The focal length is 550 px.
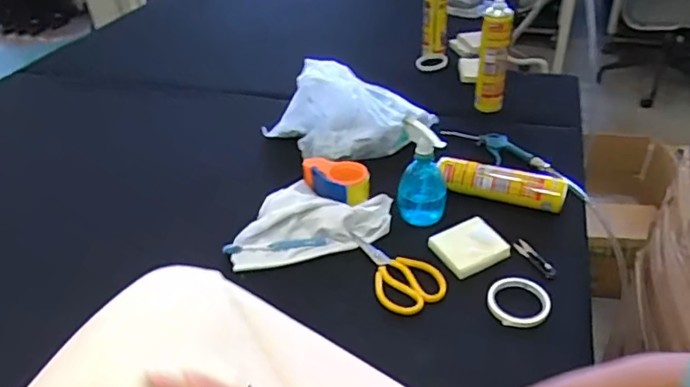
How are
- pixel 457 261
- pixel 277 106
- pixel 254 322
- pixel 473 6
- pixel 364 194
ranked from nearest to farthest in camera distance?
pixel 254 322 < pixel 457 261 < pixel 364 194 < pixel 277 106 < pixel 473 6

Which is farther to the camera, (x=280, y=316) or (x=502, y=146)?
(x=502, y=146)

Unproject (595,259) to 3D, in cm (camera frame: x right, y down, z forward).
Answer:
(80.5, 21.1, 177.5)

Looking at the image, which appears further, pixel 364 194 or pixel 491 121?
pixel 491 121

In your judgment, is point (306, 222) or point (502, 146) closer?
point (306, 222)

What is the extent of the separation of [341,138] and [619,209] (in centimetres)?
101.0

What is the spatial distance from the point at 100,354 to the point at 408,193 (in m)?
0.606

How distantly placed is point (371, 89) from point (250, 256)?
1.583 ft

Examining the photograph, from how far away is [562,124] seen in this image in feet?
4.234

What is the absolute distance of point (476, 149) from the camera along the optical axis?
4.090 ft

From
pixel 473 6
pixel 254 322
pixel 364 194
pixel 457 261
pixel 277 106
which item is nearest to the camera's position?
pixel 254 322

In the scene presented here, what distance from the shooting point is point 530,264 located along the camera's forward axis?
0.931 meters

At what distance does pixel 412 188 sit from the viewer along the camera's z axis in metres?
1.008

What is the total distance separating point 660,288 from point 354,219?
57.8 cm

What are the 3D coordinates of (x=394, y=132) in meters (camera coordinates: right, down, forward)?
(0.105, -0.129, 1.163)

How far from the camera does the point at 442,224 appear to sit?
1037 mm

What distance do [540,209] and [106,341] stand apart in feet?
2.568

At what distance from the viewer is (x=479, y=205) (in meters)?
1.069

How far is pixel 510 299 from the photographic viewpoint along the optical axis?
2.839ft

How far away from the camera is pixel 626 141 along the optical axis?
1.972m

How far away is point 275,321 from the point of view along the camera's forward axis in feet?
1.950

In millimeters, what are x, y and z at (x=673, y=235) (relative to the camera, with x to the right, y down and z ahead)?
(591, 75, 993)

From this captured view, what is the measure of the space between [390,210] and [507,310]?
11.31 inches
